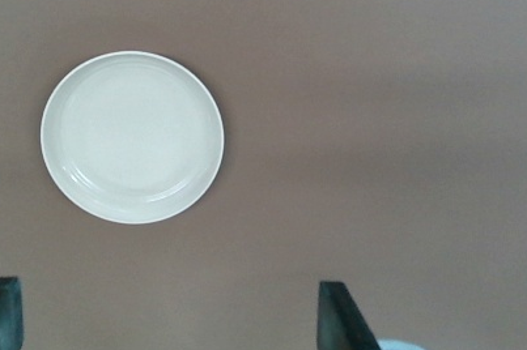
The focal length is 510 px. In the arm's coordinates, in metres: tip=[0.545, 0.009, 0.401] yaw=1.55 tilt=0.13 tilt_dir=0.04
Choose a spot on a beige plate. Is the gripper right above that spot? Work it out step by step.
Beige plate: pixel (134, 137)
Spot straight below the gripper: (191, 77)
Gap right in the picture ~ -0.066 m
Gap up in the picture ~ -0.072 m
Picture right, in the arm's axes = (cos(yaw), sin(yaw)) = (cos(1.55), sin(1.55)) = (0.021, 1.000)
Picture up, in the arm's axes = (-sin(yaw), cos(yaw)) = (-1.000, 0.021)
Move = gap right * picture right + gap up * picture up = -0.066 * (0.021, 1.000) + (-0.072) * (-1.000, 0.021) = (0.071, -0.068) m
Target = tip + move = (0.545, 0.009) + (0.071, -0.068) = (0.616, -0.059) m
Length of the move = sqrt(0.071**2 + (-0.068)**2) = 0.098 m
Lined up (within 0.02 m)? 0.098 >= 0.02, so no
